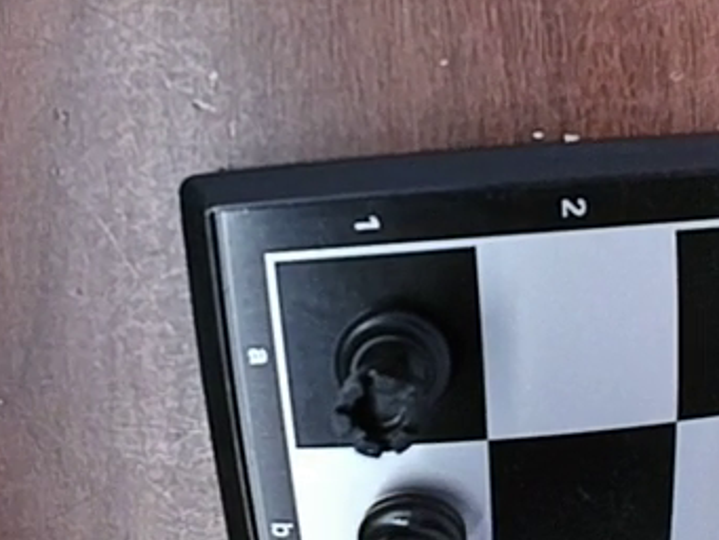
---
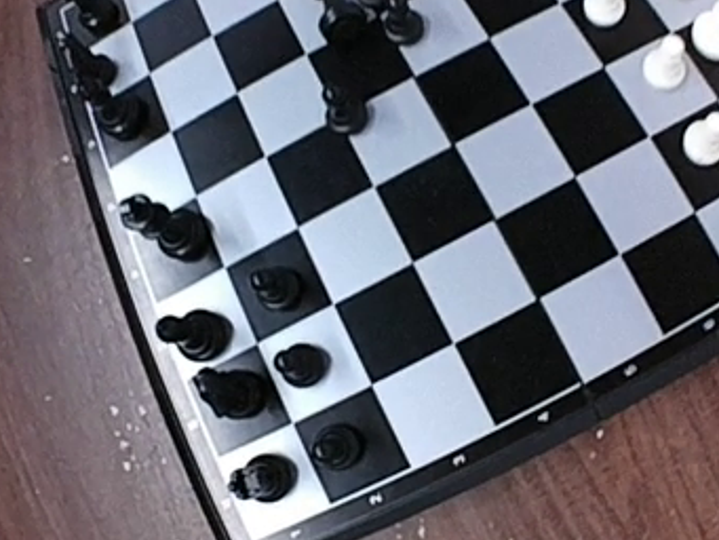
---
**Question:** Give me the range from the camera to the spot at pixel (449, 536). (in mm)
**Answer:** 245

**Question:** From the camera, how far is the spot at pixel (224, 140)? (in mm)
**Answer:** 274

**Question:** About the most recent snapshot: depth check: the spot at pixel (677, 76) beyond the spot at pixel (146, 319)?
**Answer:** No

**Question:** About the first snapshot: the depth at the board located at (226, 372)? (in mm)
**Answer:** 115

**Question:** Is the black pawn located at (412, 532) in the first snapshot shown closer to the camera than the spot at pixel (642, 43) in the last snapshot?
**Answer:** Yes

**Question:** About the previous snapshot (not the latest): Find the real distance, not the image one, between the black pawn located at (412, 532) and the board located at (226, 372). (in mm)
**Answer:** 40

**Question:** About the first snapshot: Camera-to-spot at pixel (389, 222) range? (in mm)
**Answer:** 109

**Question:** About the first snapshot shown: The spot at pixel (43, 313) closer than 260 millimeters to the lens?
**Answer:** Yes

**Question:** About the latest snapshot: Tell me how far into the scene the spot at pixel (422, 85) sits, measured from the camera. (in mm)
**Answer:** 260

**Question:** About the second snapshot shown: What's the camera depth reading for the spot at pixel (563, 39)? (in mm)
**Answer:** 251

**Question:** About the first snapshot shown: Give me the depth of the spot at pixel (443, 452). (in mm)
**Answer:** 113

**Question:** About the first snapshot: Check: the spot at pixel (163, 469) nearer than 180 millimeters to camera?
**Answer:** Yes

